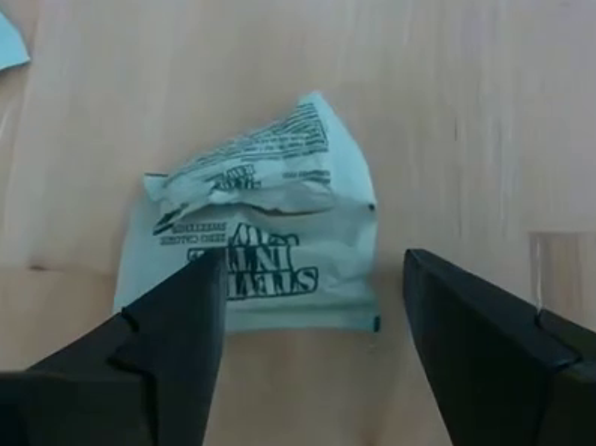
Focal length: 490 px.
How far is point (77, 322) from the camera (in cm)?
11.7
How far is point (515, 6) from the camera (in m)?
0.120
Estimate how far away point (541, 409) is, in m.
0.062
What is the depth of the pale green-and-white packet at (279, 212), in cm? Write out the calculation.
Actual size ≈ 5.9 cm
Opposite edges: (132, 212), (376, 212)
Size in pixels = 376 − 132 = 244 px
Depth = focal length × actual size ÷ size in pixels = 490 × 5.9 ÷ 244 = 11.8 cm
